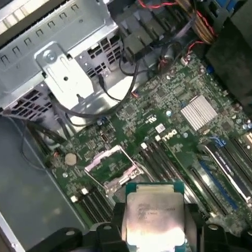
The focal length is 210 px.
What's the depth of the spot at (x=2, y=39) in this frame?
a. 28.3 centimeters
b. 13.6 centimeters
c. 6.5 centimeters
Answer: a
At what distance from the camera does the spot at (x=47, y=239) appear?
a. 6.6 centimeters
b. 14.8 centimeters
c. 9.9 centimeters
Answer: c
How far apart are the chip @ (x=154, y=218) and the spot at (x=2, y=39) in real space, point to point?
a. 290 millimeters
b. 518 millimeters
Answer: a
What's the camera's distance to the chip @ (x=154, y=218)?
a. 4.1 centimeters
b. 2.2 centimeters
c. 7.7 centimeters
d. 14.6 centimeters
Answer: d
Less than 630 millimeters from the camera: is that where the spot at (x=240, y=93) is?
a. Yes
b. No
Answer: a
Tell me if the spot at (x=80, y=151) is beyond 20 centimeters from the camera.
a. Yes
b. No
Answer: a
